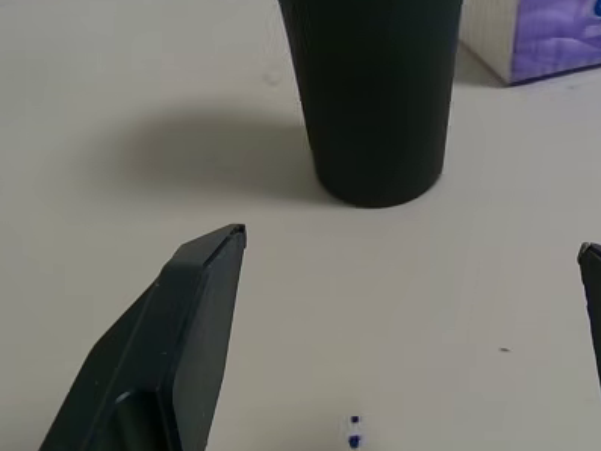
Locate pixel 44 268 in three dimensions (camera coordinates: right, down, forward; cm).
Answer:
(-10.7, 1.8, 26.0)

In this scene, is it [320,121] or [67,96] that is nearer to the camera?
[320,121]

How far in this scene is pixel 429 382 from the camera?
0.196 metres

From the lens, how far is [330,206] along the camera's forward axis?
0.268 m

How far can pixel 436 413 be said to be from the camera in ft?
0.614

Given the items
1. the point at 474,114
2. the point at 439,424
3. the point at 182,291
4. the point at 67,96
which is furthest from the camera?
the point at 67,96

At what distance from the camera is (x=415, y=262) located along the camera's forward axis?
0.237 metres

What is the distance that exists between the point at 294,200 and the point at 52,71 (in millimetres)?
216

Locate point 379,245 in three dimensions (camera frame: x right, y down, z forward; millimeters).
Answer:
(33, 9, 247)

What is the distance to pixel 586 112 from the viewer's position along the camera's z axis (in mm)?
300

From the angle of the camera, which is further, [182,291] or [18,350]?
[18,350]

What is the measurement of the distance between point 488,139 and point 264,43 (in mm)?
175

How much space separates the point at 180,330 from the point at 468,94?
27.5cm

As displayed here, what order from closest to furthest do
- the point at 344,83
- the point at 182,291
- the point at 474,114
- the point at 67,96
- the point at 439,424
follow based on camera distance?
the point at 182,291, the point at 439,424, the point at 344,83, the point at 474,114, the point at 67,96

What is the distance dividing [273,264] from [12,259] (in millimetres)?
114

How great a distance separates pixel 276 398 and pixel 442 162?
0.136 metres

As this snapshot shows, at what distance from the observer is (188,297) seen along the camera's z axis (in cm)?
9.5

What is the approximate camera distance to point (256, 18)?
42.5cm

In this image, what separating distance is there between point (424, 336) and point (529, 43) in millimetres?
186

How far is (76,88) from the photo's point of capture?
375 mm

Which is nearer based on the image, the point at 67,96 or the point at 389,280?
the point at 389,280

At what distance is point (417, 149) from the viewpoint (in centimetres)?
24.4

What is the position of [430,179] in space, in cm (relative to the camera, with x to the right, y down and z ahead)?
(5.9, -2.1, 26.4)
